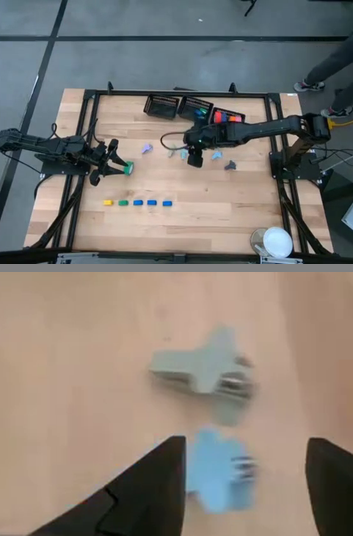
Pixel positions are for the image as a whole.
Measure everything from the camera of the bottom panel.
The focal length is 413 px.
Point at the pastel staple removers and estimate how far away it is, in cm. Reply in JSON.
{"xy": [217, 470], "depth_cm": 18.0}
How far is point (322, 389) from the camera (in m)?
0.241
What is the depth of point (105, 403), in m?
0.223
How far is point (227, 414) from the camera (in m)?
0.229
